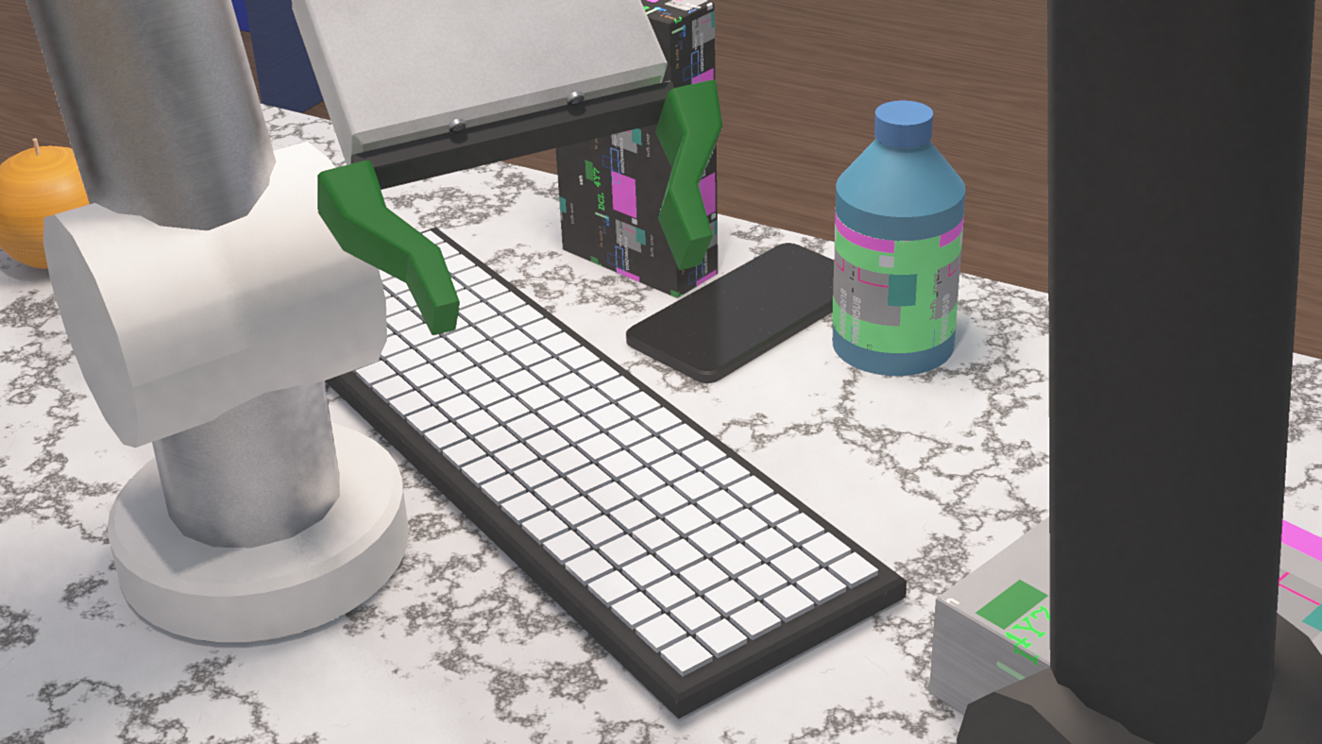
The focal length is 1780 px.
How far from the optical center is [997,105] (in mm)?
3009

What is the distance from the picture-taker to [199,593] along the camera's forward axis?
791 millimetres

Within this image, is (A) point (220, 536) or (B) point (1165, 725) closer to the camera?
(B) point (1165, 725)

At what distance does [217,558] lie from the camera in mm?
806

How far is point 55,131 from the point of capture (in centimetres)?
303.4

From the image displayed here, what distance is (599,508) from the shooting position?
0.863 meters

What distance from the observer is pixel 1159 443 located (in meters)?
0.468

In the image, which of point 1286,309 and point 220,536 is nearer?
point 1286,309

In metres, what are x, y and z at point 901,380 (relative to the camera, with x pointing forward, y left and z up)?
(0.975, -0.132, -0.004)

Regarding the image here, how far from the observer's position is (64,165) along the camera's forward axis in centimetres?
107.5

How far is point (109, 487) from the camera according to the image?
914 millimetres

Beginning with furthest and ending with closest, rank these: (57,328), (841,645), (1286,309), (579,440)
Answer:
(57,328)
(579,440)
(841,645)
(1286,309)

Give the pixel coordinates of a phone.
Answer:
(739, 313)

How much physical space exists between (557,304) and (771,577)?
29.9 cm

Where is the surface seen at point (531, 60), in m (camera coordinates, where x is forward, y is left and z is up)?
(0.487, 0.036, 0.085)

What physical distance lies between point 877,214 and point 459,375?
24.0cm

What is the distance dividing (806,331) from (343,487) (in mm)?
301

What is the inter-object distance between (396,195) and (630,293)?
20.7cm
